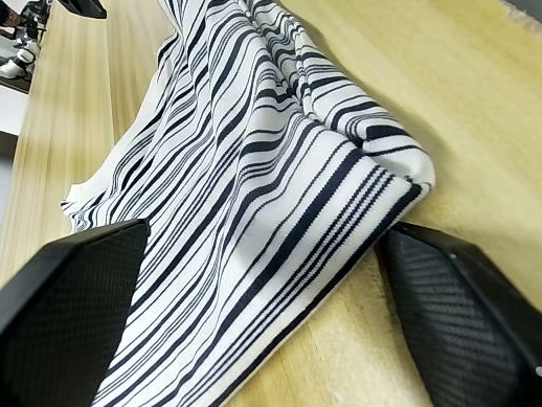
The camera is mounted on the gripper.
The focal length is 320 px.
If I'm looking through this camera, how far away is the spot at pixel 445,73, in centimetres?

10.1

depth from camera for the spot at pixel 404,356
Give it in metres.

0.084

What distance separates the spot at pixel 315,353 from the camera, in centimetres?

9.9

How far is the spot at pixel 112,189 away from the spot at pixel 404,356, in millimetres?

234

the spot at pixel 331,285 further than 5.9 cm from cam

yep

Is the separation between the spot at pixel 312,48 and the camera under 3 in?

nope

